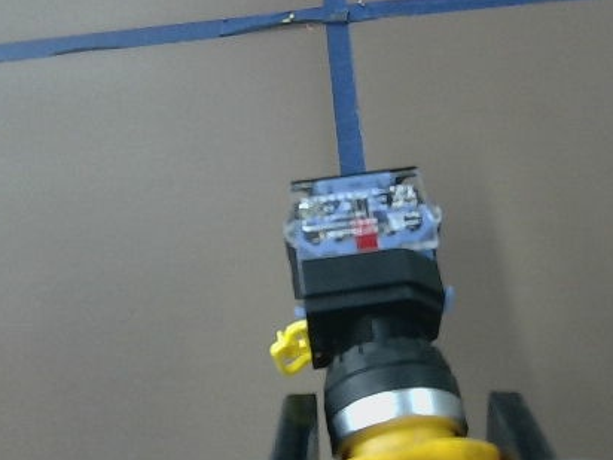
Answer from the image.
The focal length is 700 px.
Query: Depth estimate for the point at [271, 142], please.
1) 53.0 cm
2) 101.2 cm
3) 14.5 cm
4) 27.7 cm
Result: 4
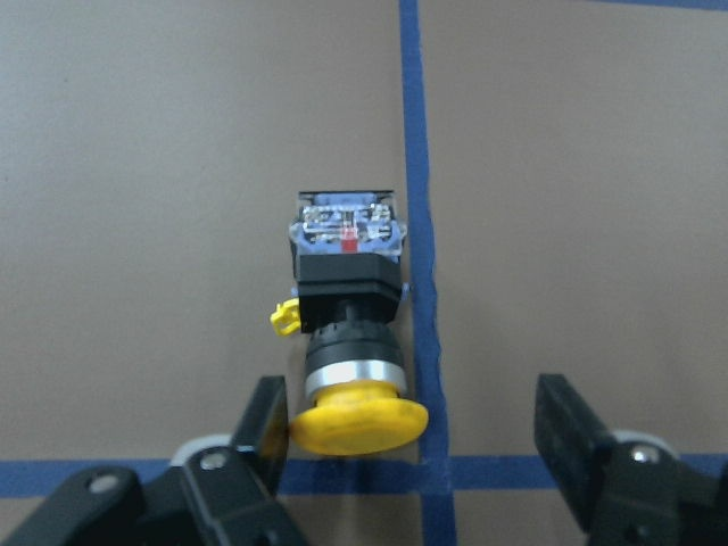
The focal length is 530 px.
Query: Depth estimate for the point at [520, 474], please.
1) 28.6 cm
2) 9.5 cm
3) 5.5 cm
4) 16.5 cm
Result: 4
